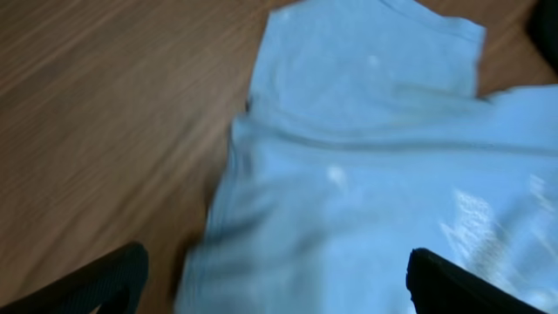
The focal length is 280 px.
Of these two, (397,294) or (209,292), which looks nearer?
(209,292)

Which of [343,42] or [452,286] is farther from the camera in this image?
[343,42]

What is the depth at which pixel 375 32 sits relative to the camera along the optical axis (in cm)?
25.0

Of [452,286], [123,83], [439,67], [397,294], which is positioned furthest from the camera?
[439,67]

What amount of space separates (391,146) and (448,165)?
0.059 m

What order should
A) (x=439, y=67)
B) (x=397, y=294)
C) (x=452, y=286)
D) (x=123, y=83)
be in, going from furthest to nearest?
(x=439, y=67) → (x=397, y=294) → (x=123, y=83) → (x=452, y=286)

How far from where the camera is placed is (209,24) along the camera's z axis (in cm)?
22.4

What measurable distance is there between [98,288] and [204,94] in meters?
0.171

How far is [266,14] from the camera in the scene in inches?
9.17

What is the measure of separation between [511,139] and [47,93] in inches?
15.63

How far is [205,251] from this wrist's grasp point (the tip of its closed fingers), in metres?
0.135

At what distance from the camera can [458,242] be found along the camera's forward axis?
254 mm

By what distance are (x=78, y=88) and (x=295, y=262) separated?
8.21 inches

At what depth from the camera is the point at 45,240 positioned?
19.4 centimetres

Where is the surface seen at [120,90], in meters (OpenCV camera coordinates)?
(-0.118, -0.050, 0.209)

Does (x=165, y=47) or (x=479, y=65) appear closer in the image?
(x=165, y=47)

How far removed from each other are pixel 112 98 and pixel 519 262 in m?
0.382

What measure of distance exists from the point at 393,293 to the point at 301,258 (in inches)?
3.47

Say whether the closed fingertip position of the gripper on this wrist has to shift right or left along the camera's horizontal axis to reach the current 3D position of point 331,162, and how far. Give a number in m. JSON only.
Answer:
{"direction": "right", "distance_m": 0.044}

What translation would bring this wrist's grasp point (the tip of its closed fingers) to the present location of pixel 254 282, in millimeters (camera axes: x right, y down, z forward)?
(-19, 62, 123)

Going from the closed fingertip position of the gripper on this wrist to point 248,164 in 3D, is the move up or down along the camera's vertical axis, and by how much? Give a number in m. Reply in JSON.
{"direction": "up", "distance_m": 0.028}

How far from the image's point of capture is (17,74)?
0.644 feet

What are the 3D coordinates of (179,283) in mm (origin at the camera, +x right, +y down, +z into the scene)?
(-74, 93, 208)

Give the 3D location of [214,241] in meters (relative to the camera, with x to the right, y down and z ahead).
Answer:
(-0.050, 0.063, 0.215)

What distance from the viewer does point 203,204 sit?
8.46 inches

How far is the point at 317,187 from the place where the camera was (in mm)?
233

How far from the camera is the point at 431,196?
0.252 m
